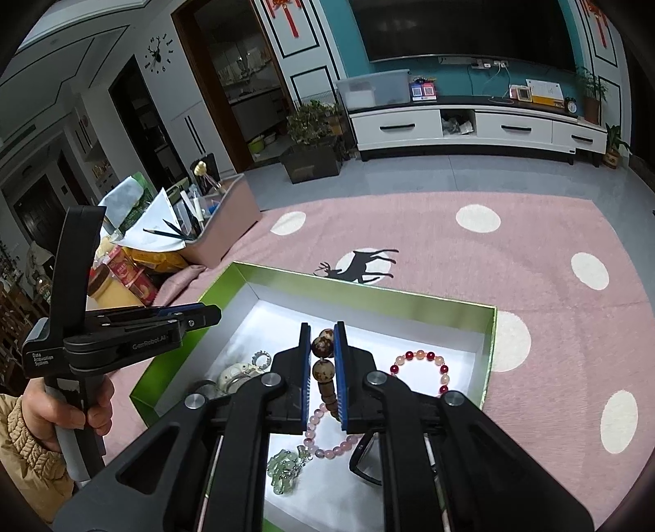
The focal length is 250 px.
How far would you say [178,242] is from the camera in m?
0.397

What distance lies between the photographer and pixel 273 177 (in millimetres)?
2040

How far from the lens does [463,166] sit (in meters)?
1.316

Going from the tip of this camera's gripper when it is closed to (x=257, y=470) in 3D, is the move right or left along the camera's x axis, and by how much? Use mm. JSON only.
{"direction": "left", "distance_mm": 17}

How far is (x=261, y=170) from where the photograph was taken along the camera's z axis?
7.686 feet

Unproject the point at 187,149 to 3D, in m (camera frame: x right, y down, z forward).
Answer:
(-1.596, -1.363, 2.408)

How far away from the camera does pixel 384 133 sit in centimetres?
148.0

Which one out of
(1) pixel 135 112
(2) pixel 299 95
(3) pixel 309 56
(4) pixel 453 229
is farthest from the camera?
(1) pixel 135 112

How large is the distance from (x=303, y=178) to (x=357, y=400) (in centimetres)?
179.0

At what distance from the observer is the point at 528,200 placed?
0.305m

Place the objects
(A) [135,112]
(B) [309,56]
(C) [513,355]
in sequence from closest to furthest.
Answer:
(C) [513,355] < (B) [309,56] < (A) [135,112]

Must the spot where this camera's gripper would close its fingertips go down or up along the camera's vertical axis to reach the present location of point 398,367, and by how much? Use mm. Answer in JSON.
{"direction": "down", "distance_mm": 55}

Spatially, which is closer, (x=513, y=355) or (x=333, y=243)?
(x=513, y=355)

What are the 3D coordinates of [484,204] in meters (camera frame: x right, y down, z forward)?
(0.258, -0.098, 0.337)

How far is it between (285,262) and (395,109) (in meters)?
1.454

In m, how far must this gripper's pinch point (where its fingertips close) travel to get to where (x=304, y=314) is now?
0.162

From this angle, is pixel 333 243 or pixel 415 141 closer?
pixel 333 243

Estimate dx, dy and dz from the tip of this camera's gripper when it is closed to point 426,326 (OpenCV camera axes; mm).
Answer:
(86, 15, 67)

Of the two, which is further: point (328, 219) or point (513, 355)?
point (328, 219)

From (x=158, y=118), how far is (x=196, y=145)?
737 mm

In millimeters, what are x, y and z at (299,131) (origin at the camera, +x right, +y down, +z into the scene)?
(-184, -1011, 1713)

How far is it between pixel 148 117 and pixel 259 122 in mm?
1885

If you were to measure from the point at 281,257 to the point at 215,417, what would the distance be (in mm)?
332

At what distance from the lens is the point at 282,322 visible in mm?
290

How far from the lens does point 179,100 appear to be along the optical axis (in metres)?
1.938

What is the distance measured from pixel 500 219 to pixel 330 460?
1.220ft

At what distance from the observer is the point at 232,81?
116.52 inches
